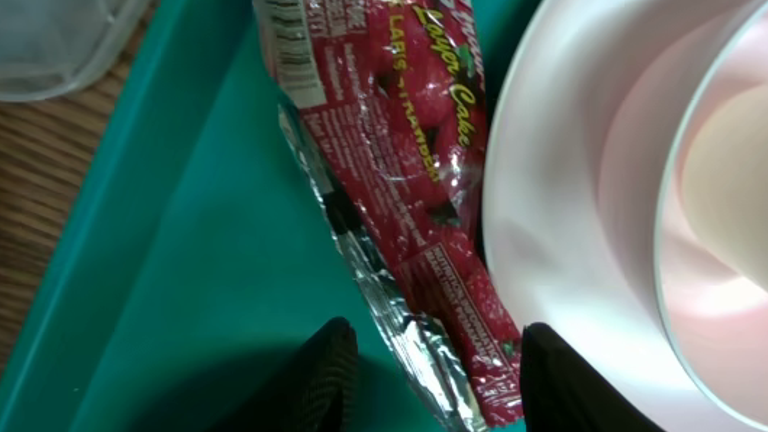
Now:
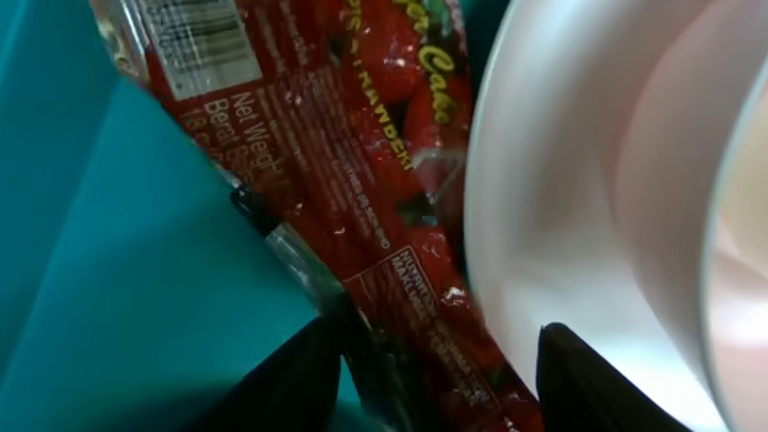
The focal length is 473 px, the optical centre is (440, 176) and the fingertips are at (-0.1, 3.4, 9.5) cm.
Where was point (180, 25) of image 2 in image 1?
[282, 53]
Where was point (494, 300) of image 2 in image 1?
[504, 271]
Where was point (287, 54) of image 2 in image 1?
[345, 86]
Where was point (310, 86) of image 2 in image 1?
[361, 112]
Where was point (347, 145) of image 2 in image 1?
[388, 161]
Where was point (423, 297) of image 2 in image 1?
[452, 283]
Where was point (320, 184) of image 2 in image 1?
[368, 193]
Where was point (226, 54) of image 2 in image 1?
[303, 82]
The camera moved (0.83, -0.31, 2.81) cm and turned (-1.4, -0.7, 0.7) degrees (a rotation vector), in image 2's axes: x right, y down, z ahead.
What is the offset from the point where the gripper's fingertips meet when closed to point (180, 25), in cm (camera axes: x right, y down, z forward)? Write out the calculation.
Same point in image 1: (282, 53)
Lens distortion: small
Corrected for the turn = (282, 53) rotated by (1.4, 0.7, -0.7) degrees = (286, 43)
Shift in x = 286 - 180 = 106 px
Pixels from centre = 286 - 440 = -154 px
Depth = (focal length * move right - pixels from centre * move ahead) / shift = (473 * 0.83 - (-154) * 2.81) / 106 = (392.59 - (-432.74)) / 106 = 825.33 / 106 = 7.8 cm
Right of the camera = (x - centre x) * depth / focal length = (180 - 440) * 7.8 / 473 = -4.3 cm
Down from the camera = (y - centre y) * depth / focal length = (25 - 176) * 7.8 / 473 = -2.5 cm
From the fingertips = (right, down, depth) - fingertips = (-4.3, -2.5, 7.8) - (-0.1, 3.4, 9.5) = (-4.2, -5.9, -1.7) cm
Between the fingers? no
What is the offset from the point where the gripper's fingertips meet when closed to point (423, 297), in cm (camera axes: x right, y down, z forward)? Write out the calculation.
Same point in image 1: (452, 283)
Lens distortion: small
Corrected for the turn = (452, 283) rotated by (1.4, 0.7, -0.7) degrees = (459, 271)
Shift in x = 459 - 423 = 36 px
Pixels from centre = 459 - 440 = 19 px
Depth = (focal length * move right - pixels from centre * move ahead) / shift = (473 * 0.83 - 19 * 2.81) / 36 = (392.59 - 53.39) / 36 = 339.2 / 36 = 9.4 cm
Right of the camera = (x - centre x) * depth / focal length = (423 - 440) * 9.4 / 473 = -0.3 cm
Down from the camera = (y - centre y) * depth / focal length = (297 - 176) * 9.4 / 473 = 2.4 cm
From the fingertips = (right, down, depth) - fingertips = (-0.3, 2.4, 9.4) - (-0.1, 3.4, 9.5) = (-0.2, -1.0, -0.1) cm
Between the fingers? yes
